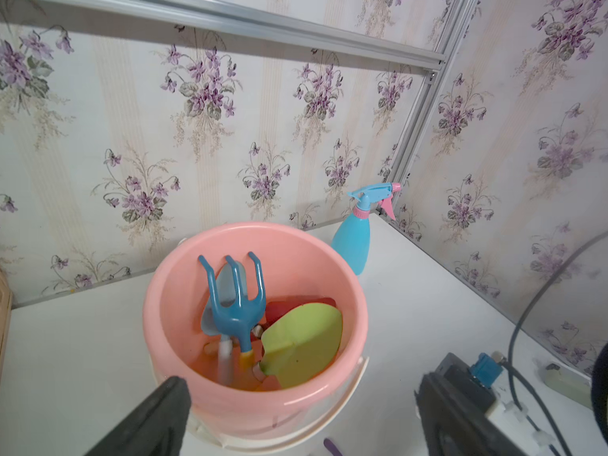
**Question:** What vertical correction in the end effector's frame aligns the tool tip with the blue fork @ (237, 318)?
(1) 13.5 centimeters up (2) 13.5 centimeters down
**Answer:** 2

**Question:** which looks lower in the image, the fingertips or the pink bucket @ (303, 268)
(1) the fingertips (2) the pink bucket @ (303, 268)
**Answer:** 1

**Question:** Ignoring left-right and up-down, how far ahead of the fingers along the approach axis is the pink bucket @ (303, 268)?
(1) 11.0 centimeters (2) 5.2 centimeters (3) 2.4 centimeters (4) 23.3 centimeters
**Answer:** 4

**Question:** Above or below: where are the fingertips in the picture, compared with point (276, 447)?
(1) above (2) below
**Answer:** 1

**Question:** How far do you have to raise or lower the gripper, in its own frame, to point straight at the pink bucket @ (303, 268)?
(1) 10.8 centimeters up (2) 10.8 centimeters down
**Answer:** 2

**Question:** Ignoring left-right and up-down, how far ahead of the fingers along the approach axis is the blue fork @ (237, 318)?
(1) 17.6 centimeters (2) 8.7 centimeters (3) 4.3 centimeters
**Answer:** 1

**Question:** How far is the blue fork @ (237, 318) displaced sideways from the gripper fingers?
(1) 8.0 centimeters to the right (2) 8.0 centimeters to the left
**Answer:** 2

